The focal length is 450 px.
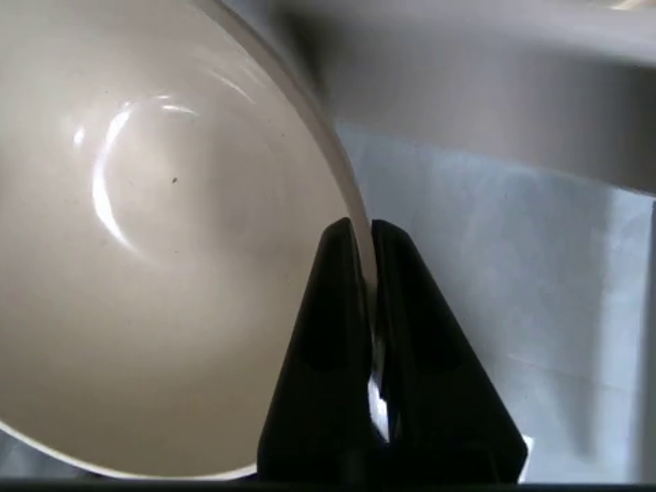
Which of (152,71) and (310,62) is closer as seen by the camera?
(152,71)

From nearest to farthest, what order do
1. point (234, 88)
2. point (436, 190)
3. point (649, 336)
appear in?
1. point (234, 88)
2. point (649, 336)
3. point (436, 190)

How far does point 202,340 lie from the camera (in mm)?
167

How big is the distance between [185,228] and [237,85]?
0.059m

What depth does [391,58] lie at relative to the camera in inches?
20.93

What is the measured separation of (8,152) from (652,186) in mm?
577

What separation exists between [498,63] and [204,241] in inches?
18.44

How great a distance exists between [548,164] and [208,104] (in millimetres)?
470

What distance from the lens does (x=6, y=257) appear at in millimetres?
160

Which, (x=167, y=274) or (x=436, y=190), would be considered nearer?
(x=167, y=274)

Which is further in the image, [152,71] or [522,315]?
[522,315]

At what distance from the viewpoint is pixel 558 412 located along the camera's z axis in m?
0.630

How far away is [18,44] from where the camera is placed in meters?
0.135

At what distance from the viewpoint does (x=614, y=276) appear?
23.86 inches

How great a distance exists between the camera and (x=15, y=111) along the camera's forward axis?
0.147 metres

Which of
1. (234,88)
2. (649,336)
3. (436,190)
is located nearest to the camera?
(234,88)

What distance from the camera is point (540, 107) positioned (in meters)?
0.506

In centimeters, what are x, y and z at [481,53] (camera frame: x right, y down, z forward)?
(17.8, -22.2, 51.2)

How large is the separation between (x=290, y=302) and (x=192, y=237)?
0.152 ft

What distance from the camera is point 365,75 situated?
1.770 feet

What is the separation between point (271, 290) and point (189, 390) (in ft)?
0.149

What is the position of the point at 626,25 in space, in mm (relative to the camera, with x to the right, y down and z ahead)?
(161, -119, 237)

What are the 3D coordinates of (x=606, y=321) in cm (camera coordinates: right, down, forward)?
(38.5, 10.5, 61.0)
